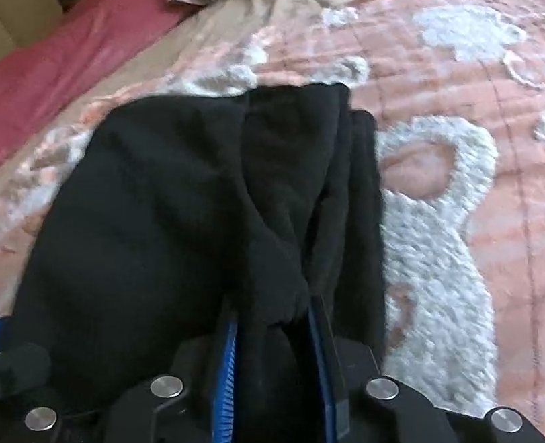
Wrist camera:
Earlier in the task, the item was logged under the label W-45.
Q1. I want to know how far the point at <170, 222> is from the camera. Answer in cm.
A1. 18.6 cm.

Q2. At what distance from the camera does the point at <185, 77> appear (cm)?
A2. 49.3 cm.

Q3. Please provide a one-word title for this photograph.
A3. Laundry

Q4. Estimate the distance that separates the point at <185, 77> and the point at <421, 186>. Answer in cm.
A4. 37.9 cm.

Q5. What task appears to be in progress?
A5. Handling or folding dark fabric

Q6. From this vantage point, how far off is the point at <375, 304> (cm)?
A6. 15.2 cm.

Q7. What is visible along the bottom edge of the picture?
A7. Gripper fingers with metal screws

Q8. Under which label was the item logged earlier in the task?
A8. W-45

